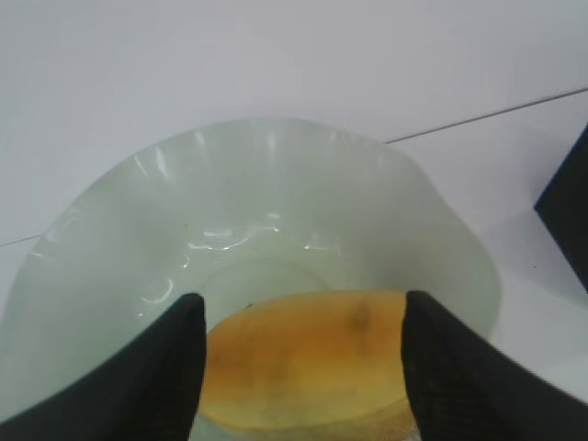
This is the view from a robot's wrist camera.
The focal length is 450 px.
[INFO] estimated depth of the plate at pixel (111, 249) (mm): 231
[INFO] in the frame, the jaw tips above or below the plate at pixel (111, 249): below
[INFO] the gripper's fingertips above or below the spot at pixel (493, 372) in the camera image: above
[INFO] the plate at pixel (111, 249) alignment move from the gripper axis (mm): left by 96; down by 31
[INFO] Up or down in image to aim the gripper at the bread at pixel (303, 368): down
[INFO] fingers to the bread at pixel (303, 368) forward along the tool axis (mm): 34
